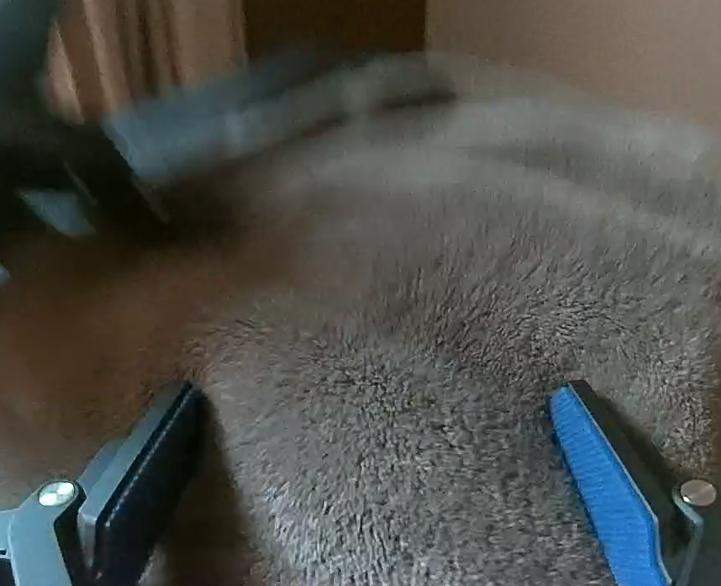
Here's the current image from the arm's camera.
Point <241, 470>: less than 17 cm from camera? Yep
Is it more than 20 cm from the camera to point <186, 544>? Nope
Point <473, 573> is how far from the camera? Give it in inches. About 3.1 in
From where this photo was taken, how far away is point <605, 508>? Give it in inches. About 3.2 in
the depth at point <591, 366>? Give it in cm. About 11.1 cm
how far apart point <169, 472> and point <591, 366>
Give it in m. About 0.093 m
